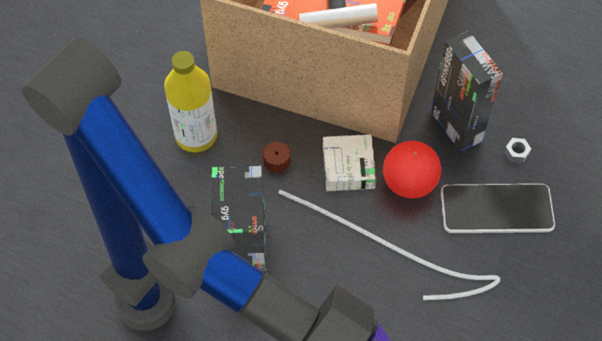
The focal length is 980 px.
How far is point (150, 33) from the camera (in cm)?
159.0
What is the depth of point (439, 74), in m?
1.42
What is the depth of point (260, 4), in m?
1.61
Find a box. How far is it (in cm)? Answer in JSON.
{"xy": [242, 210], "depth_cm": 125.1}
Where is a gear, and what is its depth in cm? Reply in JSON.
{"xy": [276, 157], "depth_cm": 144.7}
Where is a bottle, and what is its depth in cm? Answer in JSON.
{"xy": [190, 104], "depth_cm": 136.7}
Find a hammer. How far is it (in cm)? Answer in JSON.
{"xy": [341, 15], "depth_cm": 139.7}
